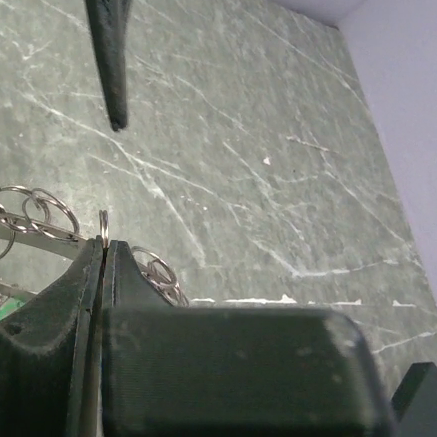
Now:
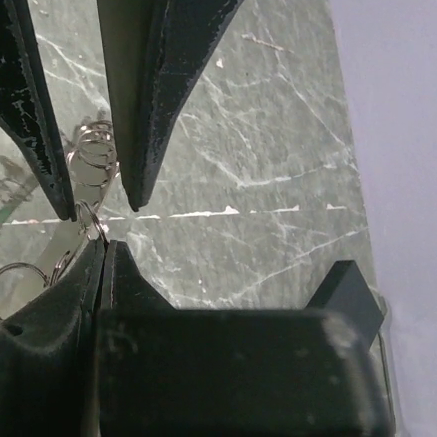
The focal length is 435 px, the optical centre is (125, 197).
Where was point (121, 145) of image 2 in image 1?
moved
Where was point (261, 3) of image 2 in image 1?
[303, 110]
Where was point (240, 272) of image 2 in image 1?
hidden
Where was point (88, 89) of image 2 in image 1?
[145, 179]
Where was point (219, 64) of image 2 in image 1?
[266, 161]
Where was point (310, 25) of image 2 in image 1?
[353, 129]
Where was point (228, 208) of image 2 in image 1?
[285, 297]
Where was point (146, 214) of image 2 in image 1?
[201, 297]
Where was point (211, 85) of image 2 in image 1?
[260, 180]
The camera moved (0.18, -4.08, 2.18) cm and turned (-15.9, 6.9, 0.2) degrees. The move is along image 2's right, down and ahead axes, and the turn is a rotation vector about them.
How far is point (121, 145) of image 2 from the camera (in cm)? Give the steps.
In image 1: it moved, so can't triangulate
Estimated depth ≈ 11.9 cm
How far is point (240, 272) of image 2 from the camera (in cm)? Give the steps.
In image 1: hidden, so can't triangulate
Estimated depth ≈ 48.2 cm
